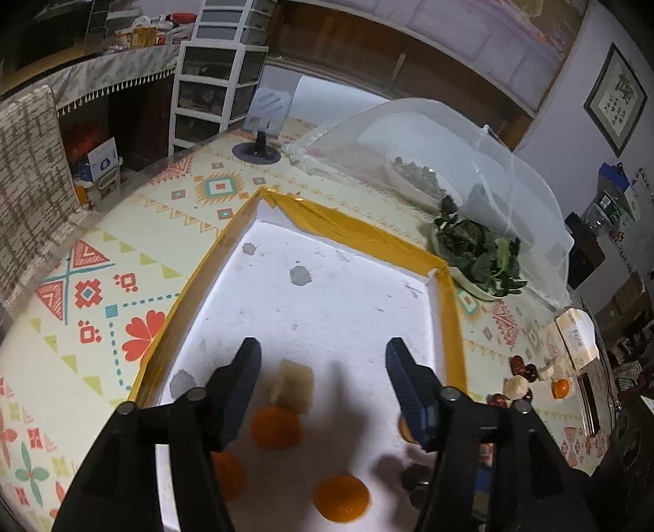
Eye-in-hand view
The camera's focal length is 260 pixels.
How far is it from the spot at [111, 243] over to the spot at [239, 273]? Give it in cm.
14.6
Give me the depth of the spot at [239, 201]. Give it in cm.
29.7
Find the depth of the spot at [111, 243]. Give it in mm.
194
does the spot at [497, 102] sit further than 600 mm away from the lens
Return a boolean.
True
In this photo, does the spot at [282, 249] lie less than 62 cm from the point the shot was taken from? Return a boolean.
True
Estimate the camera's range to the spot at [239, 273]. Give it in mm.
226
